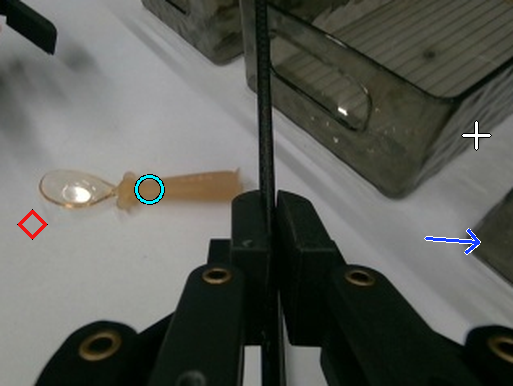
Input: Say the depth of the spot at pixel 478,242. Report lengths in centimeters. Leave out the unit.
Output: 18.5
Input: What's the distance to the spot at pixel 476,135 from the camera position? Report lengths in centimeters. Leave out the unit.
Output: 22.0
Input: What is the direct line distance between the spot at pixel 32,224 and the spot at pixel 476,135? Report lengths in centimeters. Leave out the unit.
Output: 28.3
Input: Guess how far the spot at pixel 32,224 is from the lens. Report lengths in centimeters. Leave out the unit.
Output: 21.9
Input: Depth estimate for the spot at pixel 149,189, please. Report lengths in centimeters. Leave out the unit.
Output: 21.6
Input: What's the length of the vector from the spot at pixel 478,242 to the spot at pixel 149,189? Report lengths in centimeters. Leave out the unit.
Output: 18.3
